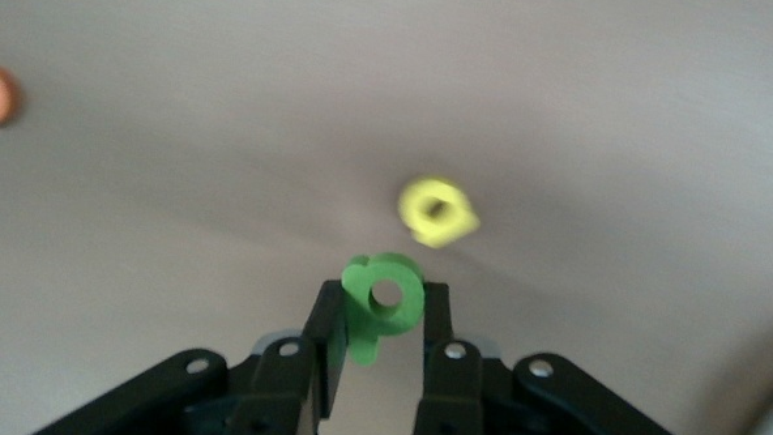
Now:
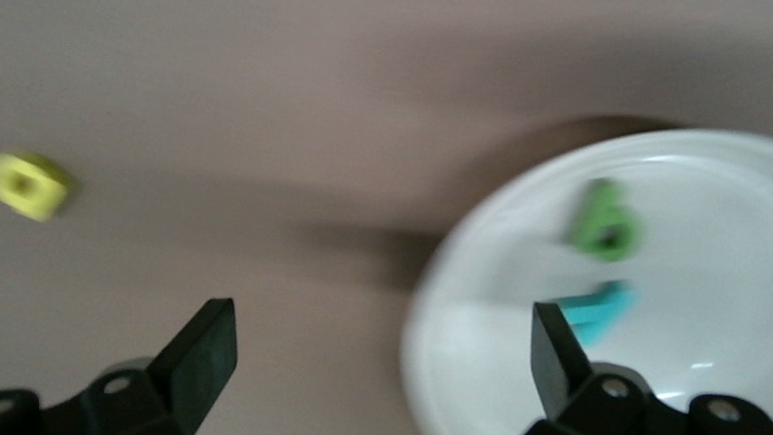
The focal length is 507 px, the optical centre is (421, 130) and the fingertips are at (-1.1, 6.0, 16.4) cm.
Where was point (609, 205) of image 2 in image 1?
out of view
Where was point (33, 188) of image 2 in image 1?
[448, 213]
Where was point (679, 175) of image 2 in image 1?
out of view
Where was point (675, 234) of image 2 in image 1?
out of view
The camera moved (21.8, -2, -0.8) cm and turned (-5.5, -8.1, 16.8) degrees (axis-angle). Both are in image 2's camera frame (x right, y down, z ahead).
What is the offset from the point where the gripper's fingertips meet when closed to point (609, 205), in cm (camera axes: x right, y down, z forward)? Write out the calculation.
Match in image 1: out of view, so can't triangulate
Depth ≈ 19.9 cm
Right of the camera = (x - centre x) × depth / focal length = (609 - 421) × 19.9 / 507 = 7.4 cm
Down from the camera = (y - centre y) × depth / focal length = (205 - 130) × 19.9 / 507 = 2.9 cm
Offset = (right, down, depth) - fingertips = (7.4, 2.9, 19.9) - (-1.1, 6.0, 16.4) = (8.5, -3.1, 3.5) cm
Between the fingers? no
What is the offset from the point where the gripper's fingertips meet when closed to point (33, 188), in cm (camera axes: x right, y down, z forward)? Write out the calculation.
Match in image 1: (448, 213)
Lens distortion: small
Without the rotation = (448, 213) rotated by (5.5, 8.1, -16.8) degrees = (535, 143)
Disparity in x = 535 - 33 = 502 px
Pixels from centre = 535 - 421 = 114 px
Depth = (focal length × move right - pixels from centre × move ahead) / disparity = (507 × 21.8 - 114 × (-0.8)) / 502 = (11052.6 - (-91.2)) / 502 = 11143.8 / 502 = 22.2 cm
Right of the camera ≈ -17.2 cm
Down from the camera ≈ 2.6 cm
Offset = (right, down, depth) - fingertips = (-17.2, 2.6, 22.2) - (-1.1, 6.0, 16.4) = (-16.1, -3.4, 5.8) cm
Between the fingers? no
